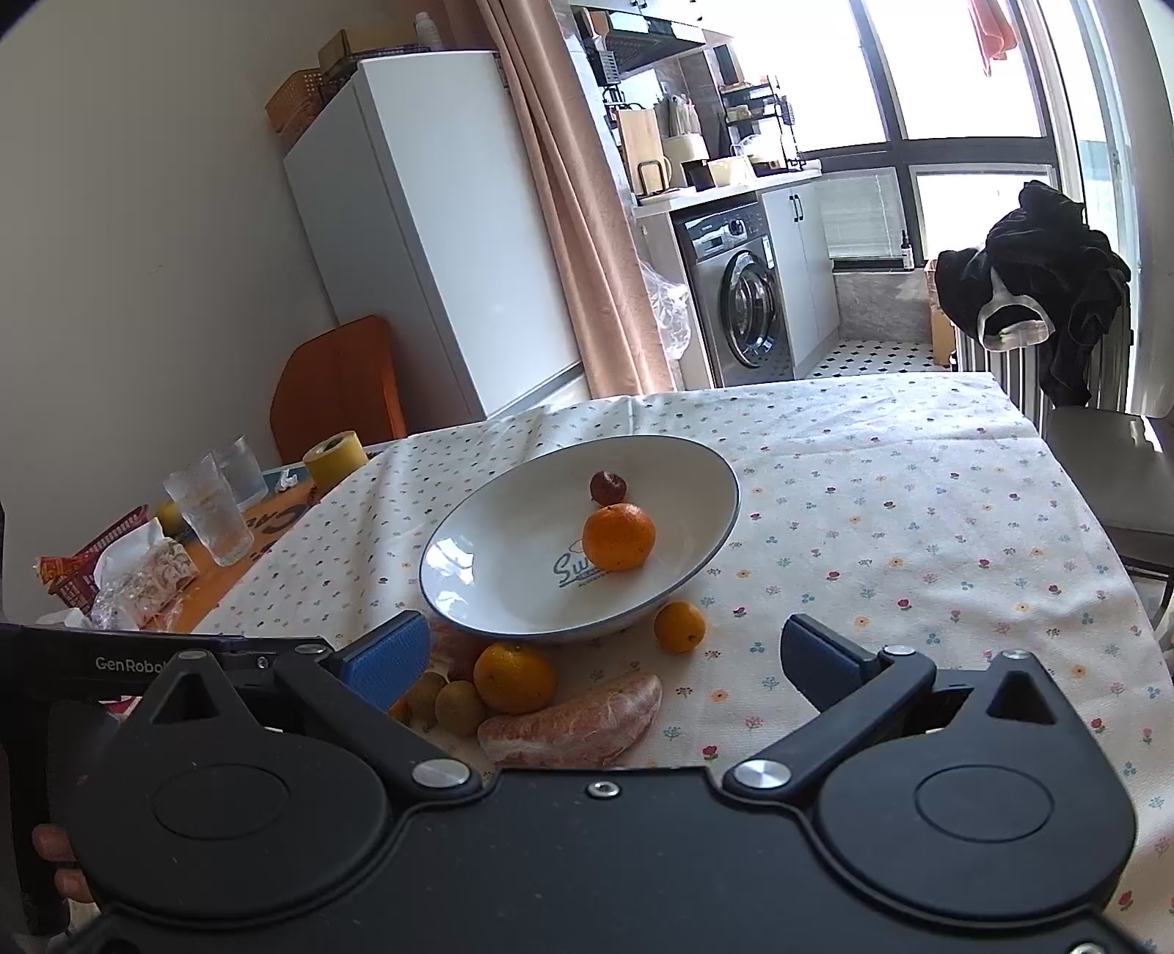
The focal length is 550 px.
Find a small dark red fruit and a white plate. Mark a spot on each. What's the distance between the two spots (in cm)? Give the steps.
Small dark red fruit: at (607, 486), depth ≈ 39.5 cm
White plate: at (470, 551), depth ≈ 36.8 cm
Offset across the image ≈ 10.4 cm
Depth offset = 39.5 - 36.8 = 2.7 cm
Distance = sqrt(offset across the image^2 + depth offset^2) = sqrt(10.4^2 + 2.7^2) = 10.7 cm
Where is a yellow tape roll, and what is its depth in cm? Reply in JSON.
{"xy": [336, 457], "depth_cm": 61.7}
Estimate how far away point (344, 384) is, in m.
1.194
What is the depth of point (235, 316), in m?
1.148
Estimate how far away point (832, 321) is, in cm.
248.2
